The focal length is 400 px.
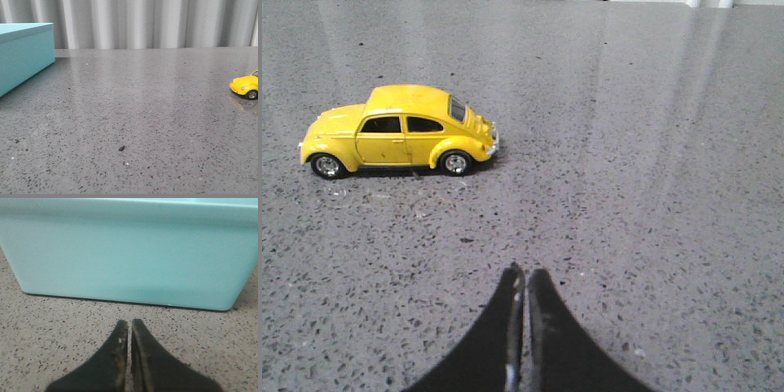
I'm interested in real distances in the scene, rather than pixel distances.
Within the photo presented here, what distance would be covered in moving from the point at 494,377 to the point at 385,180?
0.591 ft

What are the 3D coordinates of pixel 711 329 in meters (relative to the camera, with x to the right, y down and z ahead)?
(0.072, 0.055, 0.156)

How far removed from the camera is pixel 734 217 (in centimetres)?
20.9

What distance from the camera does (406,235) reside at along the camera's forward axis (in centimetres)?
19.1

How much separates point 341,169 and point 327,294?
3.26 inches

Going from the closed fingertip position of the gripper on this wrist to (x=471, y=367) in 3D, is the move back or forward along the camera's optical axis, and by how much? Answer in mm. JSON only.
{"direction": "back", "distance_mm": 48}

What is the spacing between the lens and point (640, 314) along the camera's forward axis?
0.524ft

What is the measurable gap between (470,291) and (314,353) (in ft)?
0.20

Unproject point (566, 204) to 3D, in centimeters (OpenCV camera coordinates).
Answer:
(2.2, 0.9, 21.3)

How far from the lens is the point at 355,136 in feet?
0.70

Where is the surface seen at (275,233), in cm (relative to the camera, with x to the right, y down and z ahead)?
(-11.8, 2.2, 18.9)

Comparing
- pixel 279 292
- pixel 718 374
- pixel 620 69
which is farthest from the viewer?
pixel 620 69

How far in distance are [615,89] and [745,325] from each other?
0.23 m

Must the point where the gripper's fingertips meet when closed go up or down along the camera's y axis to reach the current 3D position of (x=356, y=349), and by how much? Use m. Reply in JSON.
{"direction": "down", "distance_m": 0.026}

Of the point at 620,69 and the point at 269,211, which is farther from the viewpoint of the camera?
the point at 620,69

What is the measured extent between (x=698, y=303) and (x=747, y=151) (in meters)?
0.14

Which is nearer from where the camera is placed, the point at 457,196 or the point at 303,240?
the point at 303,240

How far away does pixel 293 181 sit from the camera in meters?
0.22

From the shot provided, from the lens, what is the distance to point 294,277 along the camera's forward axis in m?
0.17

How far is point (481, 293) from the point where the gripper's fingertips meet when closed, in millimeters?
53

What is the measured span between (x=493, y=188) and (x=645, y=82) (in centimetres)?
20.1

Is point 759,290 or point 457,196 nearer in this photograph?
point 759,290

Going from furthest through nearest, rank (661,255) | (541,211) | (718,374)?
(541,211)
(661,255)
(718,374)

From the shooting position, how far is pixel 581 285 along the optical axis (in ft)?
0.56

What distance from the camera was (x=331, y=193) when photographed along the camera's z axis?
215 mm

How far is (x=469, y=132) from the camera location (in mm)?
224

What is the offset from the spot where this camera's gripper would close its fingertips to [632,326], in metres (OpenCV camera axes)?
(0.040, 0.022, 0.038)
